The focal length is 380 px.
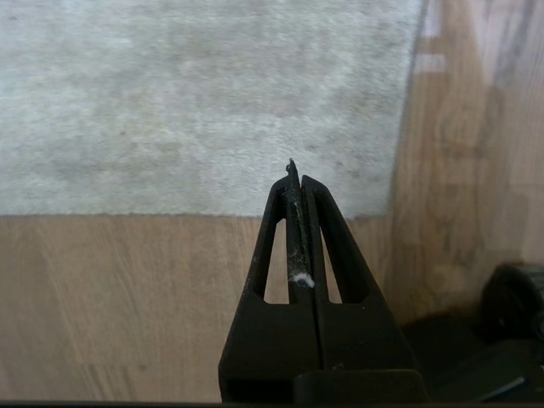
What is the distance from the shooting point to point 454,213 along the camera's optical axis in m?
0.506

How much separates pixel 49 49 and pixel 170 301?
0.369m

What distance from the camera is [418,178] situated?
48.6 centimetres

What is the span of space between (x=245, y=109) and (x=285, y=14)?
0.109m

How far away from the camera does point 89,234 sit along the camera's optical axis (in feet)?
1.712

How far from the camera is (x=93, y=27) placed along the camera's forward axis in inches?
16.00

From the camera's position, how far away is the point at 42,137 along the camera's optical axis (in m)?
0.458

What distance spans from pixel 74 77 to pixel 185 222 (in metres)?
0.219

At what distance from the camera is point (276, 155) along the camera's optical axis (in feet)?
1.500

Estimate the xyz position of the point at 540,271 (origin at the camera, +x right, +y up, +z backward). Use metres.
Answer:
(0.338, -0.085, -0.474)

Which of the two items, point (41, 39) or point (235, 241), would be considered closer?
point (41, 39)

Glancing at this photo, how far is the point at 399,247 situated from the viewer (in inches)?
20.73

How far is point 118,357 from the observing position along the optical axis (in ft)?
2.029

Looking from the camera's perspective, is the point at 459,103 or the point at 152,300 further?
the point at 152,300

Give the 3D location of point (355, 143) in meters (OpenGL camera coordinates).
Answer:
(0.099, 0.072, -0.448)

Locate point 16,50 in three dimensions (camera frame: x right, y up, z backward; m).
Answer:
(-0.289, 0.173, -0.418)

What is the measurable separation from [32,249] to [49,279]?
0.175 ft

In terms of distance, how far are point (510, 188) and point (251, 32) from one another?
38.0 cm

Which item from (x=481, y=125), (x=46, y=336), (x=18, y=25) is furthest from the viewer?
(x=46, y=336)

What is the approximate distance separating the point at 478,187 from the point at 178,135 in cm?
38.6

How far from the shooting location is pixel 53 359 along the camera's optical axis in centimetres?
63.0

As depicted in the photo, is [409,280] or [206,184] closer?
[206,184]

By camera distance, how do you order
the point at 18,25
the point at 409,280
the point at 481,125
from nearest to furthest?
the point at 18,25 < the point at 481,125 < the point at 409,280
